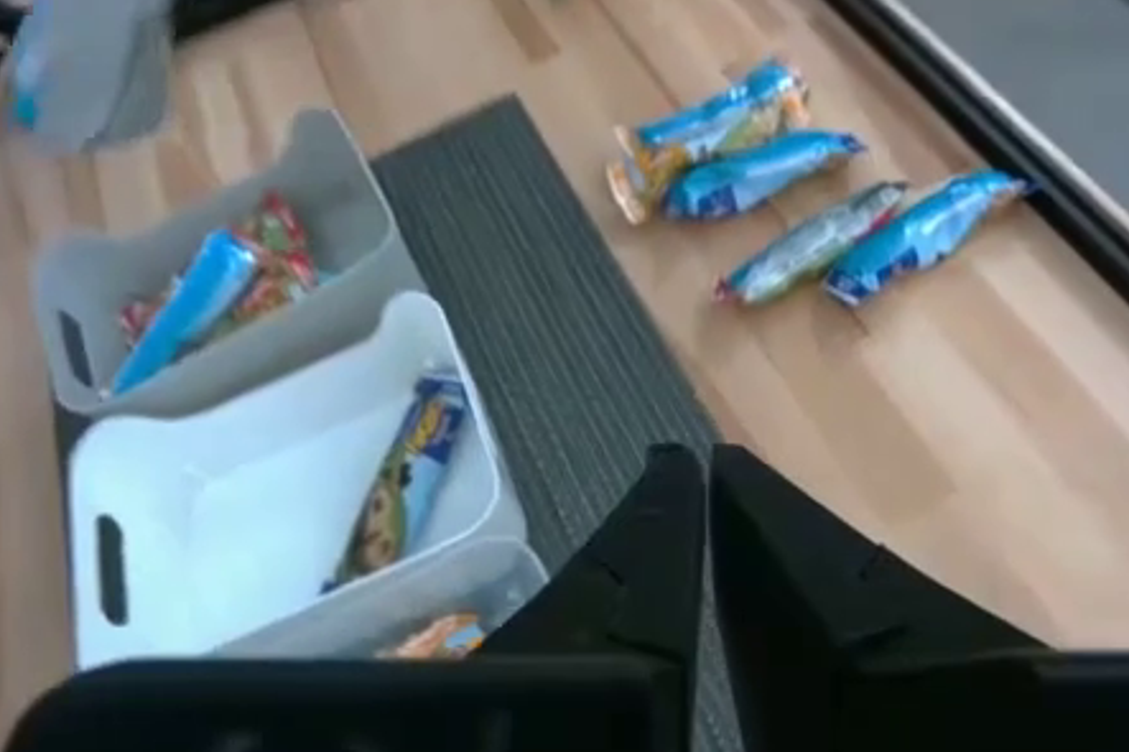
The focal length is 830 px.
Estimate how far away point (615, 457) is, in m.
0.449
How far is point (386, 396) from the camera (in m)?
0.473
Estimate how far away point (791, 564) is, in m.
0.073
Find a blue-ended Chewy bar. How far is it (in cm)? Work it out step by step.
Pixel: (918, 238)
Edge pixels: (834, 295), (1010, 177)
Span in the image = √((1010 - 834)² + (295 - 177)²) = 212 px
True span ≈ 12.3 cm
Distance = focal length · true span / span in the image = 830 · 12.3 / 212 = 48.2 cm
